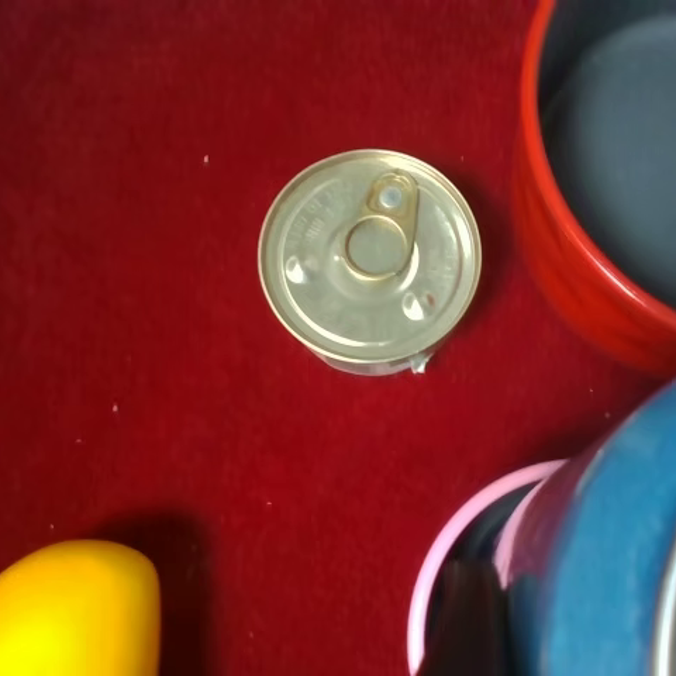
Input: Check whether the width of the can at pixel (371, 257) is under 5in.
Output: yes
